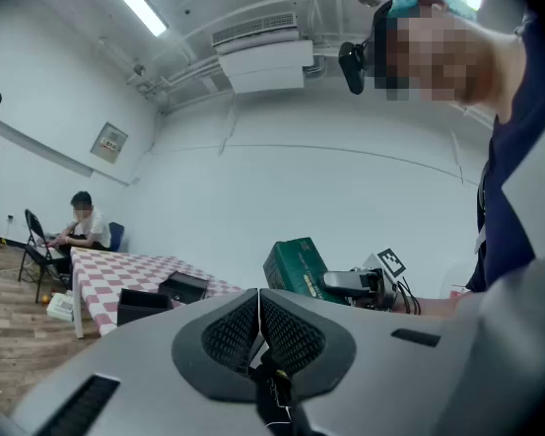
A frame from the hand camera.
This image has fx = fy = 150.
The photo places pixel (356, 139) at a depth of 123.3cm.
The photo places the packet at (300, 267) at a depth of 20.1cm.
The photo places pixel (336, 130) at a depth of 129.9cm.
